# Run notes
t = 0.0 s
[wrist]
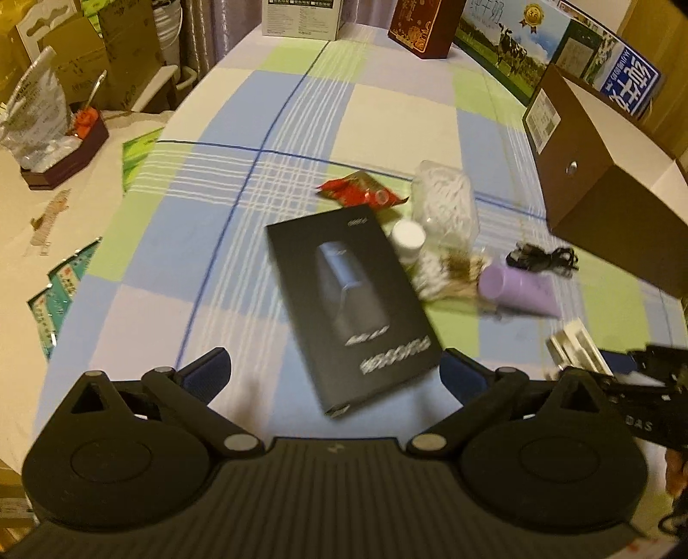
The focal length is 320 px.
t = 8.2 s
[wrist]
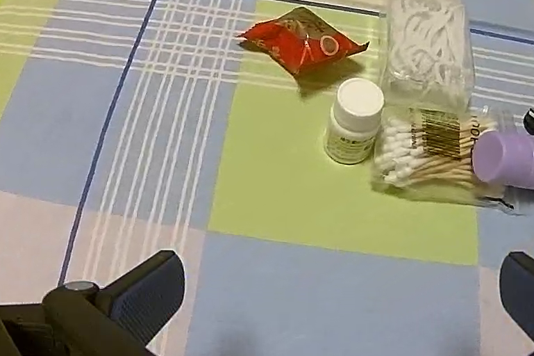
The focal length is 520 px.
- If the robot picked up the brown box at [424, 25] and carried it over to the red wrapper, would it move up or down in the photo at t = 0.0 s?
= down
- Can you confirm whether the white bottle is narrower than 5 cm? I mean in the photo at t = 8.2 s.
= yes
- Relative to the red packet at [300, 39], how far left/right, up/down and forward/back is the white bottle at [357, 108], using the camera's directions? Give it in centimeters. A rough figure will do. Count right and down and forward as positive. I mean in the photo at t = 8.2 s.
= 3, 4, -4
